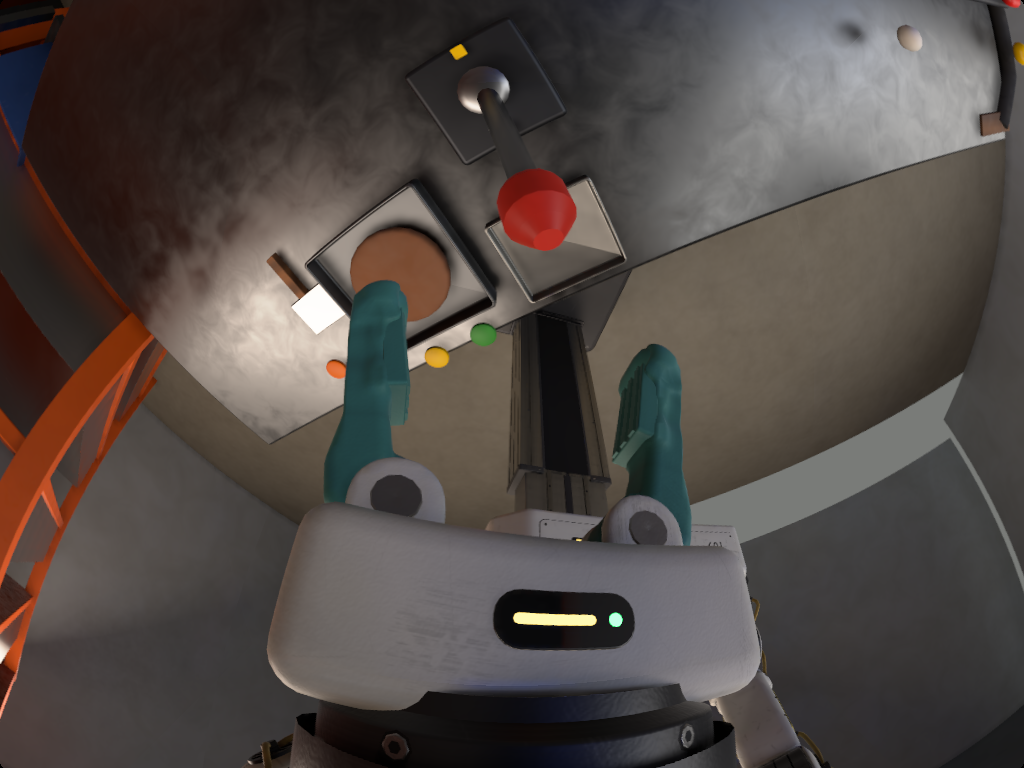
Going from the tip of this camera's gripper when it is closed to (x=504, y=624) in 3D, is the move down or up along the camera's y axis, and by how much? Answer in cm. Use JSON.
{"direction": "down", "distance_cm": 4.3}

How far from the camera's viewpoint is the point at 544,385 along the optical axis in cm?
102.1

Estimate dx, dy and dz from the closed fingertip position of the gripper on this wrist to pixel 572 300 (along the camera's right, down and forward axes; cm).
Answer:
(20.1, -26.6, 114.2)

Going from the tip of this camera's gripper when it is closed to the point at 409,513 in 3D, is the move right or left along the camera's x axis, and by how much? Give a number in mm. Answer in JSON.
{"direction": "left", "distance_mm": 21}

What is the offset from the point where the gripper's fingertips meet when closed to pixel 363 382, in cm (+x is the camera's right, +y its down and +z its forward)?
(-3.7, 1.5, -4.0)

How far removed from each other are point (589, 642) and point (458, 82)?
507 millimetres

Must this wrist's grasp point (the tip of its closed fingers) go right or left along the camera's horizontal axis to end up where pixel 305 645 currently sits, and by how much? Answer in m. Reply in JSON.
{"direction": "left", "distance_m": 0.026}

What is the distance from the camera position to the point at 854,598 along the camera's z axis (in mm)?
2195

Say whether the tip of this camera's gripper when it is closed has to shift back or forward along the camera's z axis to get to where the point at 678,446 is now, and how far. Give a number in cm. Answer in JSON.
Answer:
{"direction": "back", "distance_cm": 2.8}

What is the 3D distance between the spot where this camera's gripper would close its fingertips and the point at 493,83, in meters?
0.38

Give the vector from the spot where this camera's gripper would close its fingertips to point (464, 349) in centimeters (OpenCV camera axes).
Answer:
(-21.8, -14.1, 160.1)

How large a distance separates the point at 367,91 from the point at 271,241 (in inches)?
11.31

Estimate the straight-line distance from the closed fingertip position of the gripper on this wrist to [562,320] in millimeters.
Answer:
1205

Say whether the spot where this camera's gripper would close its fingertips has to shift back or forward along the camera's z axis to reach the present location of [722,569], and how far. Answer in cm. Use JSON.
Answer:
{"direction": "back", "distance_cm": 7.1}

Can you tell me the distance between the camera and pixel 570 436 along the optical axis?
2.983ft

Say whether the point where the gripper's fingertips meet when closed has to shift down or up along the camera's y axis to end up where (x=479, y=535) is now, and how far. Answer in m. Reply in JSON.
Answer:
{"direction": "down", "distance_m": 0.035}

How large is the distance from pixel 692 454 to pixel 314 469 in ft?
8.44

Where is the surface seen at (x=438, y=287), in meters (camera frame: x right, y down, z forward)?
(-0.108, -0.142, 0.548)

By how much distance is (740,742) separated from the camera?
249 mm

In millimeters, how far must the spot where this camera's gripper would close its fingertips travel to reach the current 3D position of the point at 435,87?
425
